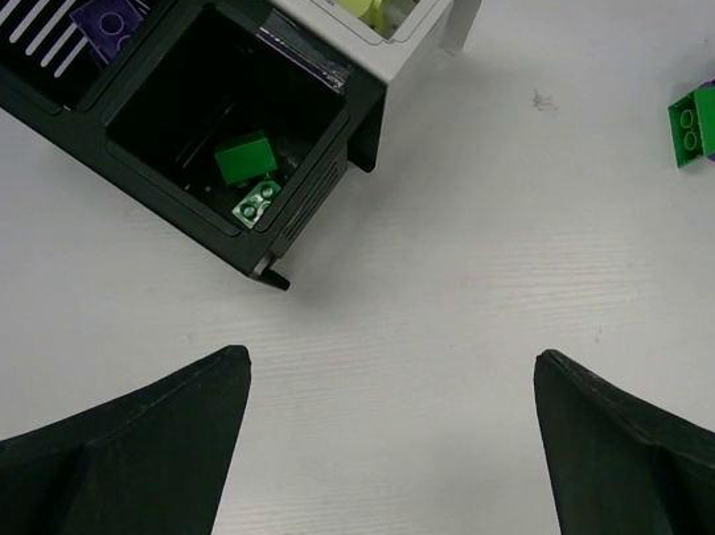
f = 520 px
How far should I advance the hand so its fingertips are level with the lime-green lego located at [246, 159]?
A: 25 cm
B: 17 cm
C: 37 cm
B: 17 cm
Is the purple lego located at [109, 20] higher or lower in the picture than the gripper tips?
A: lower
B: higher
B: higher
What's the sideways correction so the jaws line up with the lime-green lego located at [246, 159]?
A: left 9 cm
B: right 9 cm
A: left 9 cm
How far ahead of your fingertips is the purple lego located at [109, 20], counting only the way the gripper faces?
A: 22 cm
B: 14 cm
A: 22 cm
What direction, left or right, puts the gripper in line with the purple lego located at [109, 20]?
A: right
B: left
B: left
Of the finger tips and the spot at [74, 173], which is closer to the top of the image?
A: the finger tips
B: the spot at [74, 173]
B: the spot at [74, 173]
